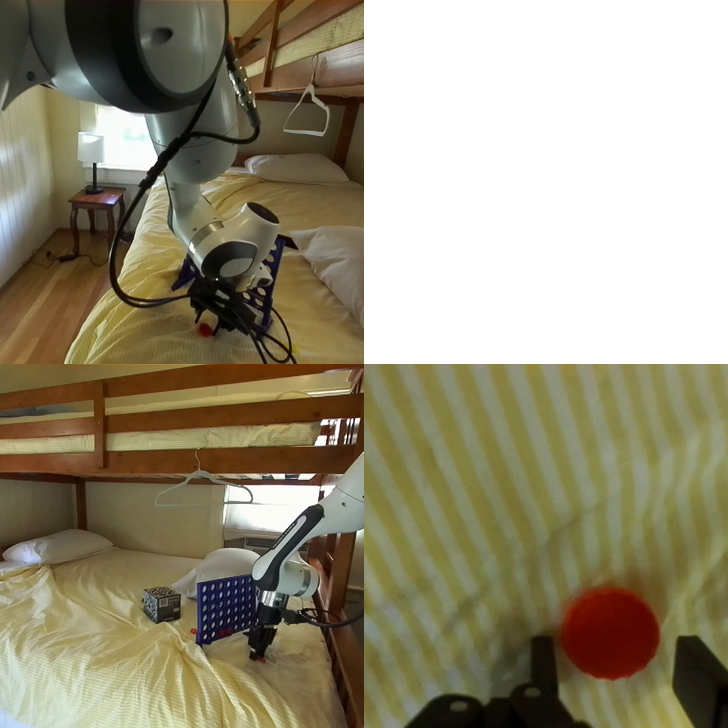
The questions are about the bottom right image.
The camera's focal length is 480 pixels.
Input: In this image, is the chip at (611,632) narrower than 10 mm?
Output: no
Input: Depth estimate for the chip at (611,632), please. Answer in mm.
Output: About 157 mm from the camera.
